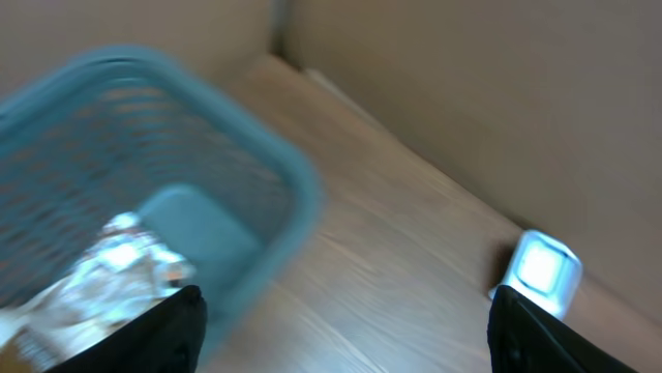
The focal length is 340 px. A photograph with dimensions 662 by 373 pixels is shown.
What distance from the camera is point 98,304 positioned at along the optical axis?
17.21 inches

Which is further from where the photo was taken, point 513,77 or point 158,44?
point 158,44

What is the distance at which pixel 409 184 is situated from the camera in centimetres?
67.3

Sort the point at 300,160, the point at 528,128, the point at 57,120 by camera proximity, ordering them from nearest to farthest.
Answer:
the point at 300,160 → the point at 57,120 → the point at 528,128

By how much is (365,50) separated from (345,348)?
0.533 m

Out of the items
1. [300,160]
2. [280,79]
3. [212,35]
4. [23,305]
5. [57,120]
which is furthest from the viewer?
[280,79]

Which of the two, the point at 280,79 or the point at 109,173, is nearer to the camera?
the point at 109,173

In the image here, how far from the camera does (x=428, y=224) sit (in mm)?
641

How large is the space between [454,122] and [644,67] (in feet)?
0.888

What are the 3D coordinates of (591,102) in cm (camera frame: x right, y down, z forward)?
(34.3, -11.4, 44.1)

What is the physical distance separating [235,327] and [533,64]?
22.64 inches

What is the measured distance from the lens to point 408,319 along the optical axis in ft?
1.828

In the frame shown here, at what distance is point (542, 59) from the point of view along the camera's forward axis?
1.469 ft

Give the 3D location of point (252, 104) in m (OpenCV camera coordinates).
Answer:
(-0.166, -0.174, 0.700)

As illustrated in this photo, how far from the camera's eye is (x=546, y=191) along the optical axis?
0.582 metres

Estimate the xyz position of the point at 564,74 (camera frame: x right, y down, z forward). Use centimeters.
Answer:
(30.7, -15.1, 44.1)

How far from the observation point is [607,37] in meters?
0.388

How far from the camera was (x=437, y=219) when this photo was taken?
64.8cm

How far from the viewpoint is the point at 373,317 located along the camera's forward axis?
550mm

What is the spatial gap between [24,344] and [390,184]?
587mm

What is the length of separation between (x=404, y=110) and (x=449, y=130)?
99 mm

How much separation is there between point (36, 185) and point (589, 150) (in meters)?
0.727
